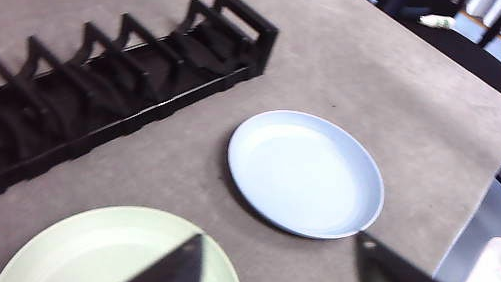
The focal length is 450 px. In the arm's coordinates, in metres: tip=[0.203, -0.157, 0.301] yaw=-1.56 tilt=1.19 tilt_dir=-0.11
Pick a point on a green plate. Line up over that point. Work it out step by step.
Green plate: pixel (82, 267)
Going straight down, the gripper lands: below the image
Gap right in the image ≈ -0.103 m
Gap up in the image ≈ 0.150 m
Image right, in the arm's axes = (cos(yaw), sin(yaw)) = (cos(-1.56), sin(-1.56)) = (0.011, -1.000)
Image up, in the arm's axes = (-sin(yaw), cos(yaw)) = (1.000, 0.011)
Move = gap right * image right + gap up * image up = -0.103 * (0.011, -1.000) + 0.150 * (1.000, 0.011) = (0.149, 0.105) m
Target = tip + move = (0.203, -0.157) + (0.149, 0.105) = (0.352, -0.052) m
Length of the move = sqrt(0.149^2 + 0.105^2) = 0.182 m
Already lined up (within 0.02 m)? 0.182 >= 0.02, so no
